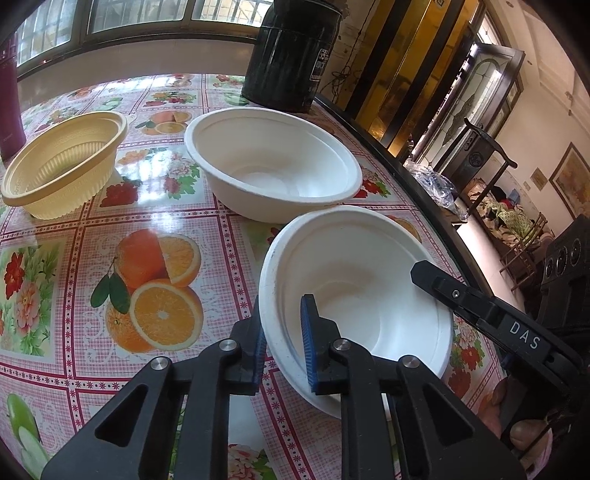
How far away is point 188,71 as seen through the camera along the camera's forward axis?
81.2cm

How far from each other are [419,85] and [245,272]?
1.468 meters

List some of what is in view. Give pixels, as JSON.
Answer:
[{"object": "yellow ribbed bowl", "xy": [62, 162]}]

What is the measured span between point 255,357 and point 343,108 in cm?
152.9

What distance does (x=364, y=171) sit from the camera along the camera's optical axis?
305mm

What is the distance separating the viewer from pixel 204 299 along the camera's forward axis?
0.439 feet

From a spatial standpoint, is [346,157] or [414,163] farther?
[414,163]

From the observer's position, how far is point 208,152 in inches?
7.10

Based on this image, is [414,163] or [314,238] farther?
[414,163]

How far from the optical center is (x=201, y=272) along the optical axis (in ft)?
0.474

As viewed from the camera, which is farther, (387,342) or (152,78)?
(152,78)

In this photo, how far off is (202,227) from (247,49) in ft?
3.852

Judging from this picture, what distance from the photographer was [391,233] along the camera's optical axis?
15.8 centimetres

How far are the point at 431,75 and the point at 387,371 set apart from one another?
157.6 centimetres

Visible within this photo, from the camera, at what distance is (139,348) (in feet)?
0.331

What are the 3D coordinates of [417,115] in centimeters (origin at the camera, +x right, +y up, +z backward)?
(88.9, 83.9, -114.3)

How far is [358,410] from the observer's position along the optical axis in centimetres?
4.8

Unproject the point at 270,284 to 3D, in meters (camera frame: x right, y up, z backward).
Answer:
(-0.006, -0.019, -0.103)
